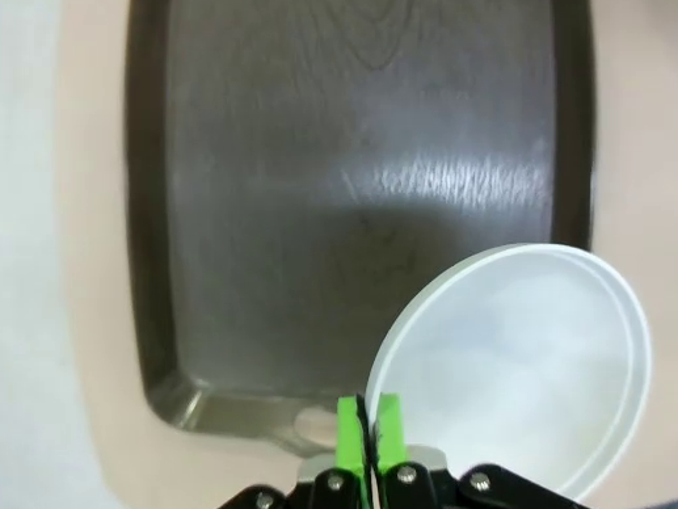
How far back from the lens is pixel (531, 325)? The depth of pixel (531, 325) is 0.144 metres.
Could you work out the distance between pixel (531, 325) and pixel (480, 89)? Taking depth into account, pixel (531, 325) and pixel (480, 89) are 0.180 metres apart.
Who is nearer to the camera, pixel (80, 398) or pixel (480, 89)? Checking pixel (80, 398) against pixel (480, 89), the one with less depth is pixel (480, 89).
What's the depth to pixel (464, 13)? The image puts pixel (464, 13) at a depth of 0.262 metres.
